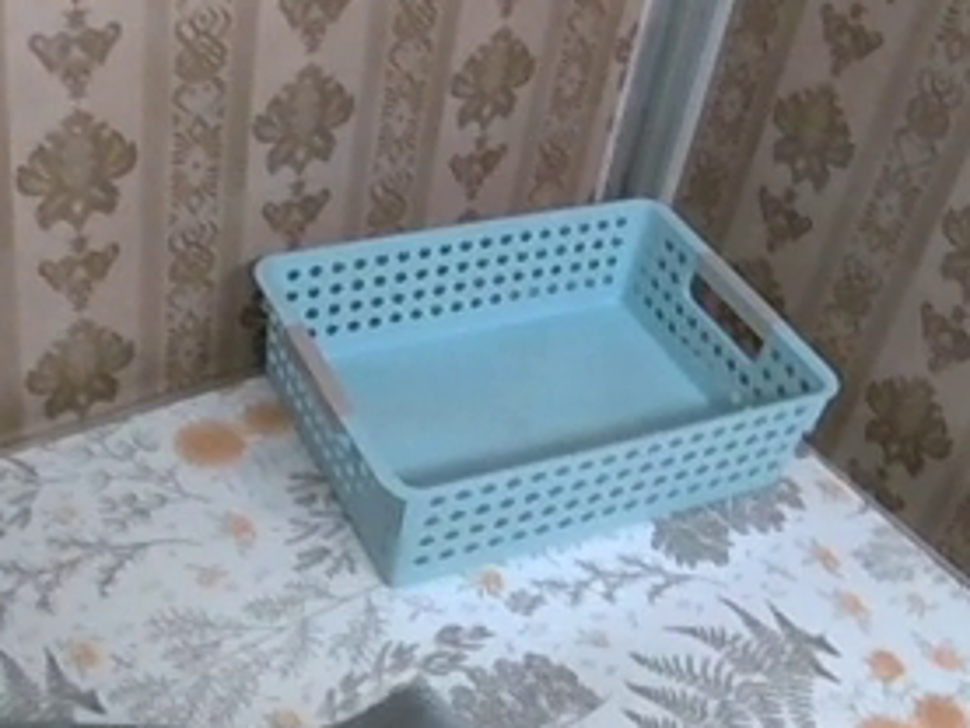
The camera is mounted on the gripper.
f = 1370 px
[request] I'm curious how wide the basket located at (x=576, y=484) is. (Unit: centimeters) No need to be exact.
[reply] 30 centimeters
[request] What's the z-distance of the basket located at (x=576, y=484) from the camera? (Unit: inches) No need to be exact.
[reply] 29 inches
